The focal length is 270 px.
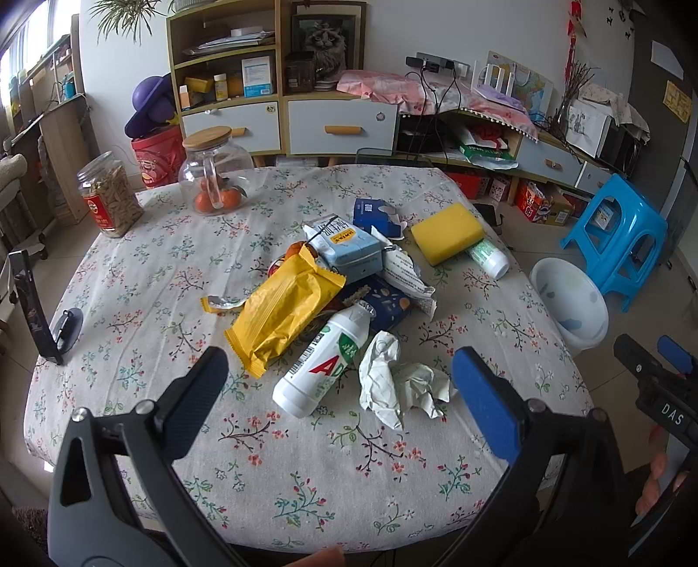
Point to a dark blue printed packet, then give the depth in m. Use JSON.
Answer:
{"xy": [384, 303], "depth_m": 0.269}

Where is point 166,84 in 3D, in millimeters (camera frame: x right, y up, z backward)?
(-679, 749, -691)

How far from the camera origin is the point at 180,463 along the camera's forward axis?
16.1cm

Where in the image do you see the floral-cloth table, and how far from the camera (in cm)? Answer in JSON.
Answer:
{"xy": [144, 279], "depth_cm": 30.7}

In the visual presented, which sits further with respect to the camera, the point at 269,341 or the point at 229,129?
the point at 229,129

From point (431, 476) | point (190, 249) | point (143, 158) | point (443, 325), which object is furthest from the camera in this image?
point (143, 158)

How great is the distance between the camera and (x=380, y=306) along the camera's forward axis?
267 millimetres

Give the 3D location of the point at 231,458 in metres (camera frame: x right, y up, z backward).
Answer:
(-0.090, -0.155, -0.174)

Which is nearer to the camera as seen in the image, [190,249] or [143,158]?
[190,249]

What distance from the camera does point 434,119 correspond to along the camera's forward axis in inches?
31.04

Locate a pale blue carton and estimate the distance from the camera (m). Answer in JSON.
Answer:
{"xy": [349, 249], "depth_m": 0.261}

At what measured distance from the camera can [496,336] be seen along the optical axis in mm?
266

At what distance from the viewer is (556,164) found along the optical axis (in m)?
0.864

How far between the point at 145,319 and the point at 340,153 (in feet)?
2.682

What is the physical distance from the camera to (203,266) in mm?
326

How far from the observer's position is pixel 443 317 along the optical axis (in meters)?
0.287

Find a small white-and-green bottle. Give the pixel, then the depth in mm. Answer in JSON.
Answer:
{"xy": [489, 258], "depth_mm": 316}

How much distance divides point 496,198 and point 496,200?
1.3 centimetres

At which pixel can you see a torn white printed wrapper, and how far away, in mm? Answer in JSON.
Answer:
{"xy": [408, 275], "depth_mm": 263}

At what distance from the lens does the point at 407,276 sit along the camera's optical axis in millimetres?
264

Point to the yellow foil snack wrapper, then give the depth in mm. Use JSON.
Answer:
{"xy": [284, 312], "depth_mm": 229}

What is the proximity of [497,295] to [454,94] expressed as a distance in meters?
0.839

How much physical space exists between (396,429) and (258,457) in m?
0.117
